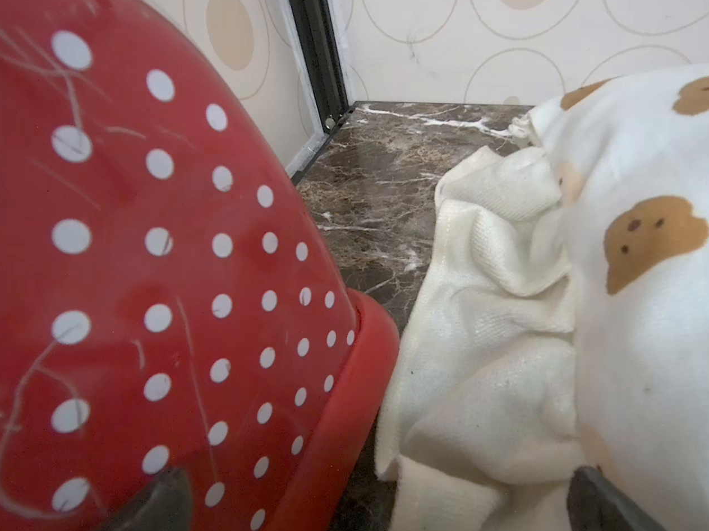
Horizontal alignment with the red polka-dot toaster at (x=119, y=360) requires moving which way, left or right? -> left
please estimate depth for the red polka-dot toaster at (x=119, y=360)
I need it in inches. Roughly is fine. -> 3 in
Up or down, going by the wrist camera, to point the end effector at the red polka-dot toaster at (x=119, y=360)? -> up
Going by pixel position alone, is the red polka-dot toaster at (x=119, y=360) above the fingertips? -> yes
